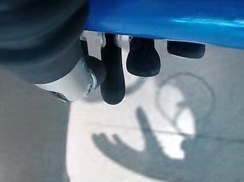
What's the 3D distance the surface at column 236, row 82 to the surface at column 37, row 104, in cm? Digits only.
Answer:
44
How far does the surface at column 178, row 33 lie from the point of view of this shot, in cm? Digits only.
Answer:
9
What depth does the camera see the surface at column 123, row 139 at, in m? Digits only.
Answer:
0.46
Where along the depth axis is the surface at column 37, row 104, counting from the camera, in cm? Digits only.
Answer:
50
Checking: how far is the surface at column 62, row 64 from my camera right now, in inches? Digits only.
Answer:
3
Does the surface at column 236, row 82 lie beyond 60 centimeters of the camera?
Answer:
no
